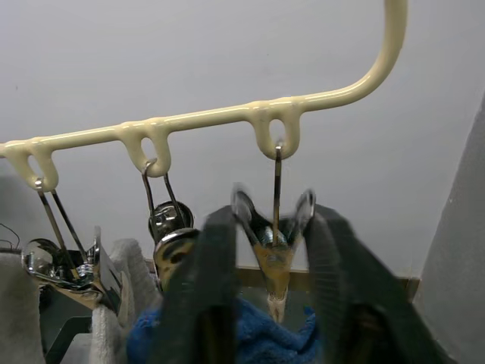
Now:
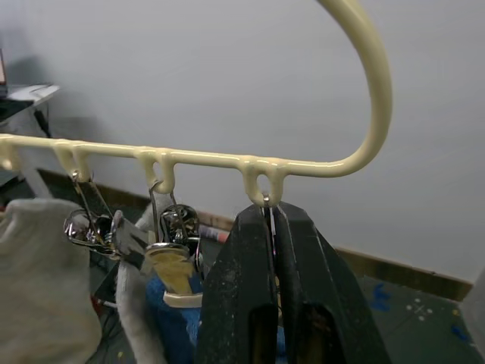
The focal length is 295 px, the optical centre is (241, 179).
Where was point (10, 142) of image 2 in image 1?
out of view
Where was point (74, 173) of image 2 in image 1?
moved
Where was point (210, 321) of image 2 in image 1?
on the gripper
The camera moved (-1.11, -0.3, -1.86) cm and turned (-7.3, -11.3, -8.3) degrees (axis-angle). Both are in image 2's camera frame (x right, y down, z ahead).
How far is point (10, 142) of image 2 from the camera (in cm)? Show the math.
Same point in image 1: out of view, so can't triangulate
Depth ≈ 13.4 cm
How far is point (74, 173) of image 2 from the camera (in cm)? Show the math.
Same point in image 1: it moved, so can't triangulate
Depth ≈ 12.3 cm
